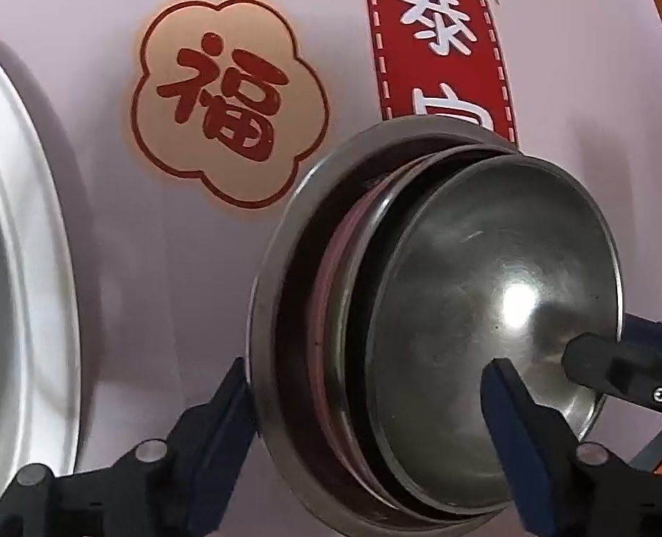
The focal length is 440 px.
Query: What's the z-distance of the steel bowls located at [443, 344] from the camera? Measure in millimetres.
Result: About 131 millimetres from the camera.
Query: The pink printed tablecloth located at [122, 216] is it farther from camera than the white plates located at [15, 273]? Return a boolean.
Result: True
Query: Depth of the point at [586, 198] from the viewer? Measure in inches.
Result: Roughly 5.0 inches.
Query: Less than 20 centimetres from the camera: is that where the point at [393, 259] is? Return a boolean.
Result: True
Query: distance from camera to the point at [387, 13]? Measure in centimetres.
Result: The point at [387, 13] sits about 19.3 centimetres away.
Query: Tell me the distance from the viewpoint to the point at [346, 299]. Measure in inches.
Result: About 4.0 inches.
